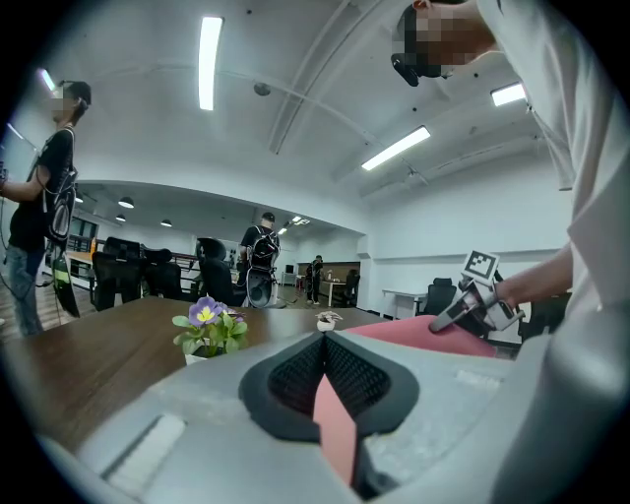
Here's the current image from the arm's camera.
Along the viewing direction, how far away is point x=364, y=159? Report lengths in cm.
256.8 centimetres
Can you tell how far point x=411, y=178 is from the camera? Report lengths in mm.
2561 millimetres
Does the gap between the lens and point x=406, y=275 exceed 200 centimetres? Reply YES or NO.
YES
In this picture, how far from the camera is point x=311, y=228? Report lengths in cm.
567.9 centimetres
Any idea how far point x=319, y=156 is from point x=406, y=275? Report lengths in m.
3.194 metres
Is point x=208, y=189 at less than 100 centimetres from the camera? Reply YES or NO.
NO
